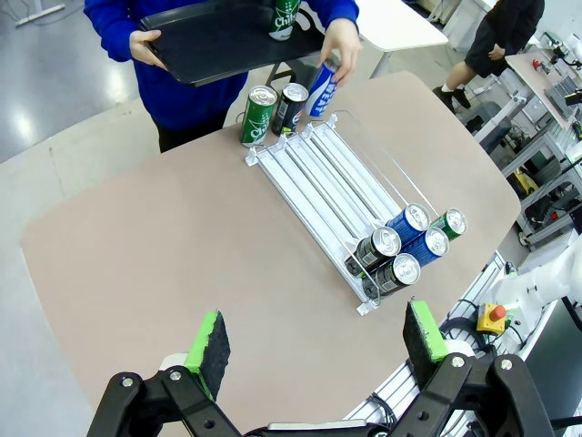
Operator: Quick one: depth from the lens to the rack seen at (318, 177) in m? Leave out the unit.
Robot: 0.677
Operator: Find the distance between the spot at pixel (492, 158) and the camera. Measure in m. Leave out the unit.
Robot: 2.271
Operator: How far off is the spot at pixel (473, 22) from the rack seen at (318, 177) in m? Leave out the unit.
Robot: 3.340
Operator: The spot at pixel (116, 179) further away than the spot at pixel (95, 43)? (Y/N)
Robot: N
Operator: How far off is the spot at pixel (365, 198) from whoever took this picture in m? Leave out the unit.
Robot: 0.686
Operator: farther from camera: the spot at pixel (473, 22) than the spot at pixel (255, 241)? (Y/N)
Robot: Y
